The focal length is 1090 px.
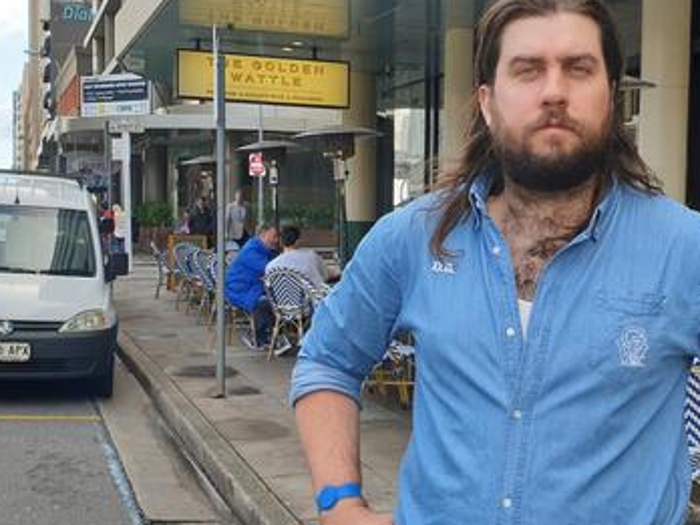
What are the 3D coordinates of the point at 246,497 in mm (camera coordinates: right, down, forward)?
(-583, 1326, 6099)

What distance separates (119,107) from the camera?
17.3 metres

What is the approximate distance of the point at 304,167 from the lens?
4305 centimetres

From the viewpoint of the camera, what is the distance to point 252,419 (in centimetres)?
834

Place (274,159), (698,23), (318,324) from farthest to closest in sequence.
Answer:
(274,159)
(698,23)
(318,324)

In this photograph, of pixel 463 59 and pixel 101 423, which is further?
pixel 463 59

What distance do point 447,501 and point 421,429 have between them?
18cm

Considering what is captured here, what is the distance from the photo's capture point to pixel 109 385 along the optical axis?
9.88m

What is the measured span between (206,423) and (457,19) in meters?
9.06

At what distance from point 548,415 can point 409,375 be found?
24.1 feet

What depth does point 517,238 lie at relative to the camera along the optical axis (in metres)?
1.89

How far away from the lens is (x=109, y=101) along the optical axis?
1749cm

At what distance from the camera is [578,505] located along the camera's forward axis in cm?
173

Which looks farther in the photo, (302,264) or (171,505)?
(302,264)

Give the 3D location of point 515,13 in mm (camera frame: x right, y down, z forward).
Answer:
(284, -426, 1866)

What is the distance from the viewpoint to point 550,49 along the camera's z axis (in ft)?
5.90

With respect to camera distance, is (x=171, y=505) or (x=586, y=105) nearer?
(x=586, y=105)

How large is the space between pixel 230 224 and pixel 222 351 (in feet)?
44.3

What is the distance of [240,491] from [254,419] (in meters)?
2.11

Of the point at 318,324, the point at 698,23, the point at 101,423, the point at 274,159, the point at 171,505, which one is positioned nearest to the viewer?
the point at 318,324

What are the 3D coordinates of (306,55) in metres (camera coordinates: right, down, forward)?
(-0.74, -3.56, 18.84)

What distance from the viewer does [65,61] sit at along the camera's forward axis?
77.0 m

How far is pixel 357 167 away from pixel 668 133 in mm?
11775
